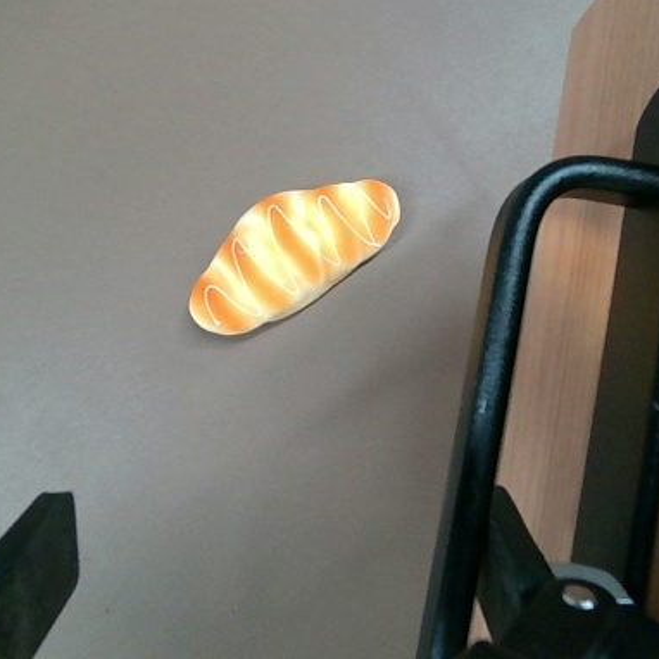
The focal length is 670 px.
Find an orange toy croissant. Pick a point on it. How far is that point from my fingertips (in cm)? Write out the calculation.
Where the fingertips would meet: pixel (266, 469), depth ≈ 16.3 cm
Orange toy croissant: pixel (297, 244), depth ≈ 36.4 cm
Ahead = object depth − fingertip depth = 36.4 − 16.3 = 20.1 cm
Right of the fingertips ≈ 0.2 cm
Down from the fingertips ≈ -5.8 cm
Distance = √(ahead² + right² + down²) = √(20.1² + 0.2² + (-5.8)²) = 20.9 cm
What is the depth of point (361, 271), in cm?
39.4
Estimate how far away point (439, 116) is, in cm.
40.1
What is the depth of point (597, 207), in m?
0.188
